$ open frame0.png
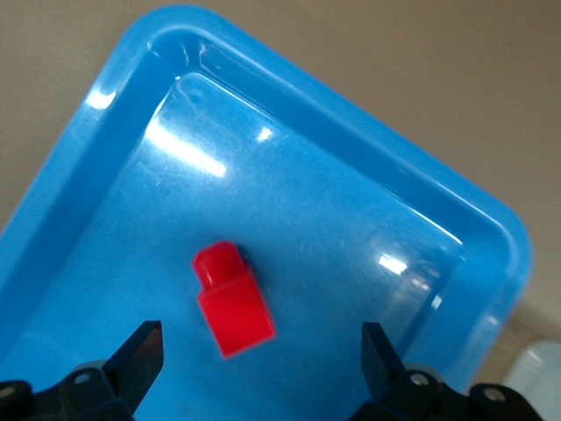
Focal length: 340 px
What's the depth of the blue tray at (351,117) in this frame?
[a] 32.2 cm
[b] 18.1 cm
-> b
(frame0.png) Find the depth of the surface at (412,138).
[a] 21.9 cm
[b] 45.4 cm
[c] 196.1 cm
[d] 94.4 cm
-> a
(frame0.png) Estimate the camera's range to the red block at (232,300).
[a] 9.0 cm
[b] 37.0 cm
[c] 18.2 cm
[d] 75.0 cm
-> c
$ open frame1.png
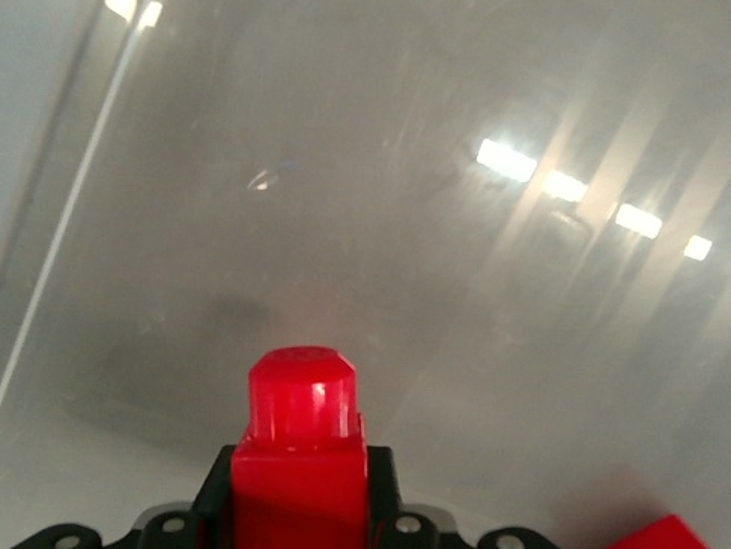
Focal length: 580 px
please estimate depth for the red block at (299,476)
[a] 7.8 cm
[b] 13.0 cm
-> b
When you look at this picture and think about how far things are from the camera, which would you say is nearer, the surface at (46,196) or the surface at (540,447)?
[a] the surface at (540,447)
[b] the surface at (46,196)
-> b
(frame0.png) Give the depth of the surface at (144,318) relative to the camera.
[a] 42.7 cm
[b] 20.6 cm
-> b
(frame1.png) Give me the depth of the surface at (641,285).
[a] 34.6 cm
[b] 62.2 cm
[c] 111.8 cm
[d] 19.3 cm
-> d
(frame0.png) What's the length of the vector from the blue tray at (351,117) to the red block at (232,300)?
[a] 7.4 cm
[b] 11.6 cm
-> b
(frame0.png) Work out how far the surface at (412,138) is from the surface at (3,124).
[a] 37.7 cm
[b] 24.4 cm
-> b
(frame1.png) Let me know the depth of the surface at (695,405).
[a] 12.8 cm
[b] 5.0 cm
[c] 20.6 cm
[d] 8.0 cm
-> c
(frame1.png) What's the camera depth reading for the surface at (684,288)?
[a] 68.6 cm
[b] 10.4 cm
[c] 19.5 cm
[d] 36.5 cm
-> c
